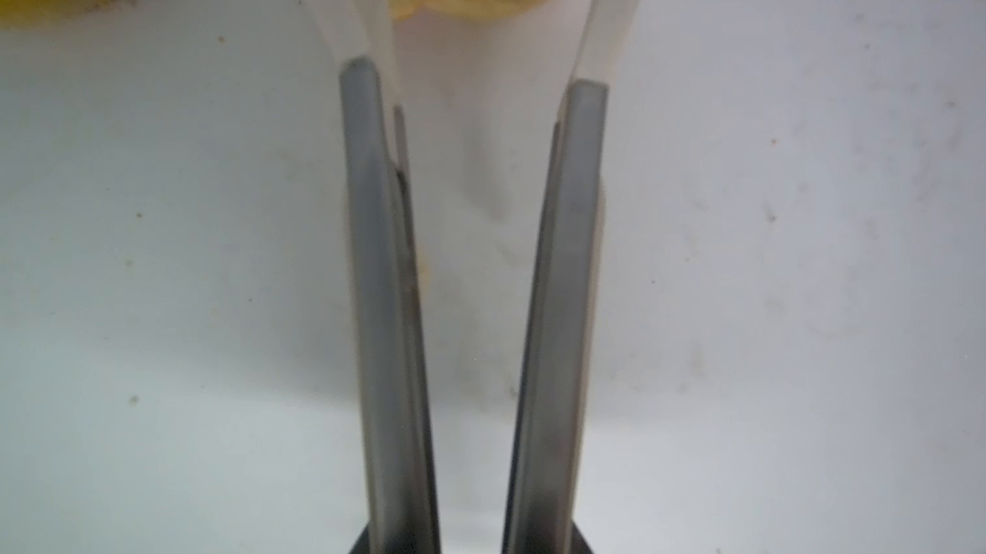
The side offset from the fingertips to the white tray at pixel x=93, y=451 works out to 11.1cm to the left.
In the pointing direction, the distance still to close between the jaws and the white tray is 3.4cm.
